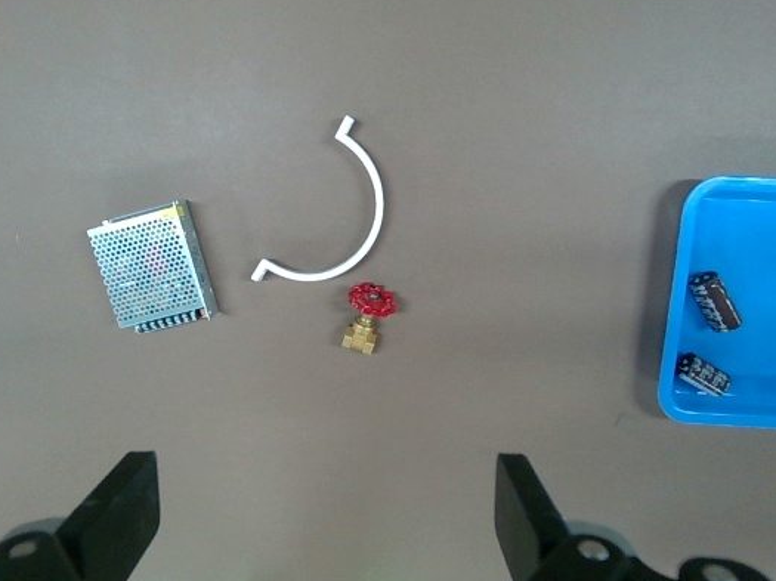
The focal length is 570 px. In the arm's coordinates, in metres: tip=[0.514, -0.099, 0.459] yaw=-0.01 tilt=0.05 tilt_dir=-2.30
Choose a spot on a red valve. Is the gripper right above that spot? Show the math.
Red valve: pixel (370, 305)
Where the gripper would land: (367, 271)
Gap right in the image ≈ 0.003 m
Gap up in the image ≈ -0.029 m
Image right, in the arm's axes = (cos(yaw), sin(yaw)) = (cos(-0.01), sin(-0.01)) = (1.000, -0.010)
Image up, in the arm's axes = (-sin(yaw), cos(yaw)) = (0.010, 1.000)
Move = gap right × image right + gap up × image up = 0.003 × (1.000, -0.010) + (-0.029) × (0.010, 1.000) = (0.003, -0.029) m
Goal = tip + move = (0.514, -0.099) + (0.003, -0.029) = (0.517, -0.128) m
Distance to move = √(0.003² + (-0.029)²) = 0.029 m
Lined up (within 0.02 m)? 0.029 ≥ 0.02, so no
